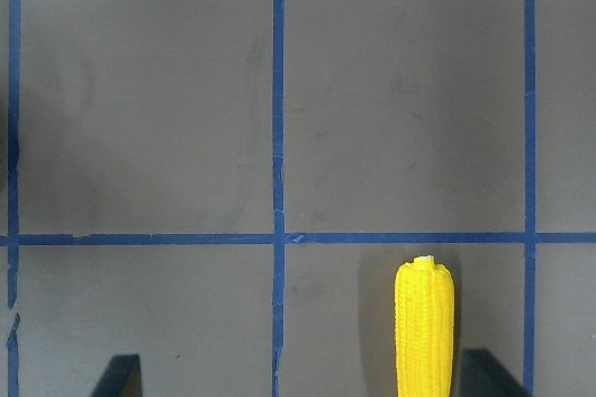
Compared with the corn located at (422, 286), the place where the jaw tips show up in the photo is lower.
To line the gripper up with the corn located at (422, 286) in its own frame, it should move 125 mm to the right and 66 mm down.
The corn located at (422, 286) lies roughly 315 mm from the fingertips.
